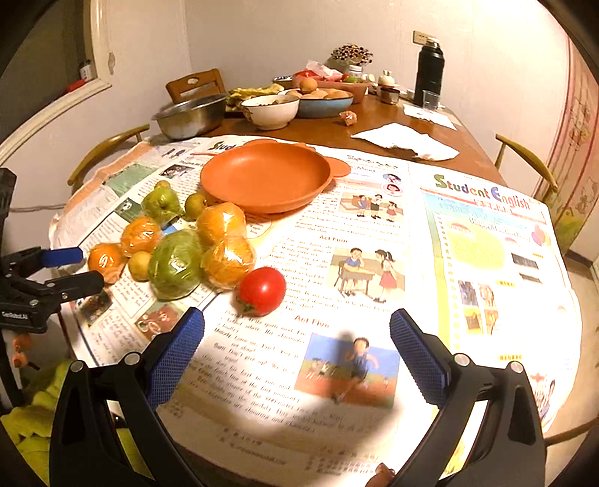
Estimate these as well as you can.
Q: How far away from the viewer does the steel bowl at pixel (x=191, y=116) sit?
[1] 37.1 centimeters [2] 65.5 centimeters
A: [1]
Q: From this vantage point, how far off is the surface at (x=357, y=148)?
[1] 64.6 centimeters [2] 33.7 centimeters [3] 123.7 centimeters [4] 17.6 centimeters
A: [2]
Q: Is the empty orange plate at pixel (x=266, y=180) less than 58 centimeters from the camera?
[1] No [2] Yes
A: [2]
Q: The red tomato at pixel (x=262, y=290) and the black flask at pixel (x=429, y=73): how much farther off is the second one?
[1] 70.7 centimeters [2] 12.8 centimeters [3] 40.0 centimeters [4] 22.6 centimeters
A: [3]
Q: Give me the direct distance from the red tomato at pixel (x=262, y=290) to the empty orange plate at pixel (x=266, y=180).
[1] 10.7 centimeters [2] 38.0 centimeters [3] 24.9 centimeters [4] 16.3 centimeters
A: [4]
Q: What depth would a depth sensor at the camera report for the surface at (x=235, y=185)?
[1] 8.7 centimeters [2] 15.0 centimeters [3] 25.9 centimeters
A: [3]
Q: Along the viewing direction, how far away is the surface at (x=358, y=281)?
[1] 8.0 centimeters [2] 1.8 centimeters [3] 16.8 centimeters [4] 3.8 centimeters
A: [3]
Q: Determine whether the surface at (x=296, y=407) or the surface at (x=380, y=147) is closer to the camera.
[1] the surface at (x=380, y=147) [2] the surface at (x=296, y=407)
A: [2]
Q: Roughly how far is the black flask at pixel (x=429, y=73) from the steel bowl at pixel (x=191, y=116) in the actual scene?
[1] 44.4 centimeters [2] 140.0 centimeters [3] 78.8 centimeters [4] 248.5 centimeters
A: [3]
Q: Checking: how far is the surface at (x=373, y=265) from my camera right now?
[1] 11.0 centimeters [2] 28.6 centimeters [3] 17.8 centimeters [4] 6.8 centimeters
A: [3]
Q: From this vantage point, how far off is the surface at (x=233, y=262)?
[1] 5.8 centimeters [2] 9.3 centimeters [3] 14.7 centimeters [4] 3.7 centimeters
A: [3]
